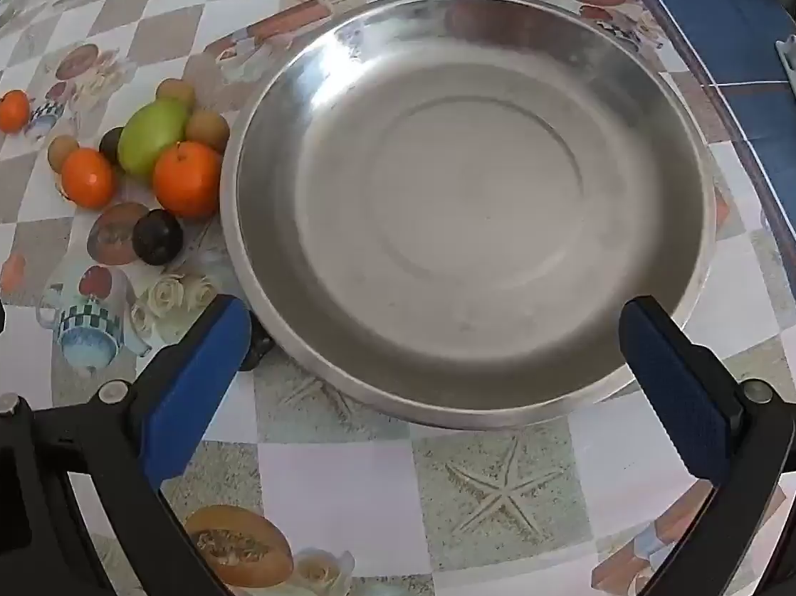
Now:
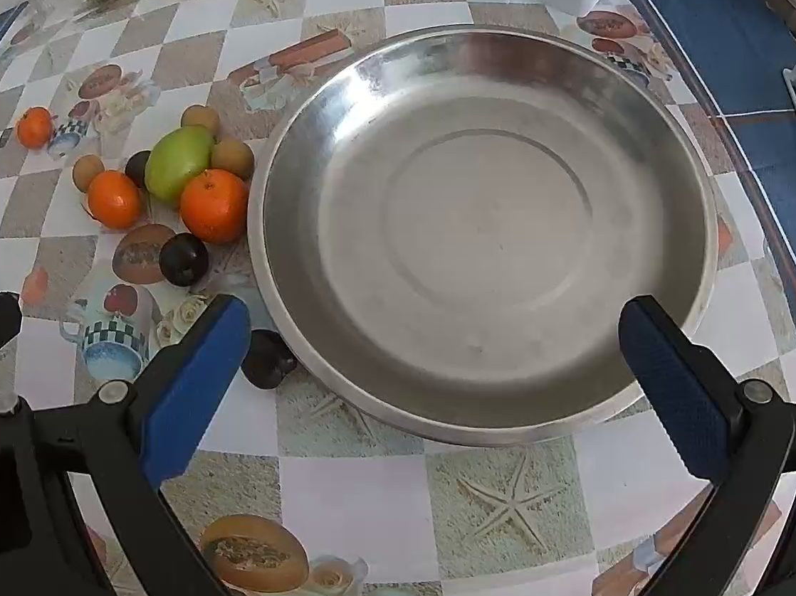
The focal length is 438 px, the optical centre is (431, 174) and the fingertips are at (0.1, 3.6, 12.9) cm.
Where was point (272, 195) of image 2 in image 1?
[246, 166]
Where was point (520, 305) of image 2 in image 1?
[510, 280]
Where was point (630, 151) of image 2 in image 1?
[622, 117]
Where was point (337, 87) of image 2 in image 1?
[314, 54]
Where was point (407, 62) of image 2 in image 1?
[388, 26]
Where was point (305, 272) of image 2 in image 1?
[281, 248]
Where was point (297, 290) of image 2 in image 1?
[273, 268]
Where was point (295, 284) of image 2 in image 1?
[272, 262]
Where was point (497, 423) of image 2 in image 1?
[487, 404]
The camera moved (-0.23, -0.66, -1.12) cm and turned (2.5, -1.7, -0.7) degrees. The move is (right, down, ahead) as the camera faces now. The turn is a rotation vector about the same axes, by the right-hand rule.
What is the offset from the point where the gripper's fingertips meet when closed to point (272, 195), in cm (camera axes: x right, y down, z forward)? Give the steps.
Same point in image 1: (246, 166)
Lens distortion: too large to triangulate
Depth ≈ 20.6 cm
Right of the camera ≈ -7.9 cm
Down from the camera ≈ 1.0 cm
Offset = (right, down, depth) - fingertips = (-7.9, 1.0, 20.6) - (0.1, 3.6, 12.9) = (-8.0, -2.6, 7.7) cm
Between the fingers? no
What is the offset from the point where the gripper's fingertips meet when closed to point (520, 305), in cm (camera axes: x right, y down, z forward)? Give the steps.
Same point in image 1: (510, 280)
Lens distortion: small
With the camera's turn undone = (510, 280) rotated by (-2.5, 1.7, 0.7) degrees = (523, 302)
Shift in x = 523 - 520 = 3 px, too small to triangulate
Depth ≈ 20.3 cm
Right of the camera ≈ 4.3 cm
Down from the camera ≈ 6.4 cm
Offset = (right, down, depth) - fingertips = (4.3, 6.4, 20.3) - (0.1, 3.6, 12.9) = (4.2, 2.8, 7.4) cm
Between the fingers? no
